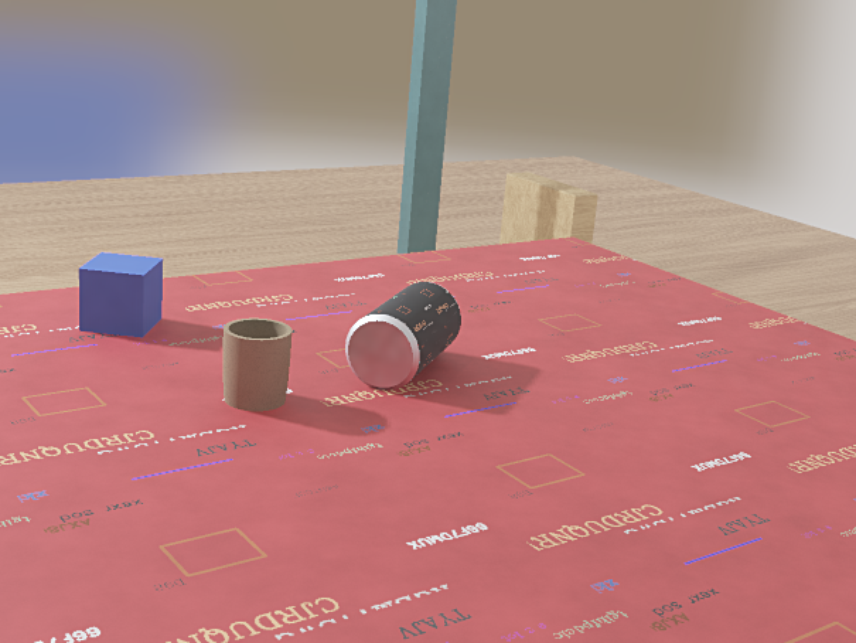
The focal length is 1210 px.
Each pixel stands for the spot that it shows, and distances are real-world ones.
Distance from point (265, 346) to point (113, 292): 21.7 centimeters
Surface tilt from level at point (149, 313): 90°
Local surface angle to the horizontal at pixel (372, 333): 90°
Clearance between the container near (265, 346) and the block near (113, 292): 14.5 centimeters
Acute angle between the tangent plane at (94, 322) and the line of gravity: 0°
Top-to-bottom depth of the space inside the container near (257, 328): 5.6 centimeters
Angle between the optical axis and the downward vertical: 72°
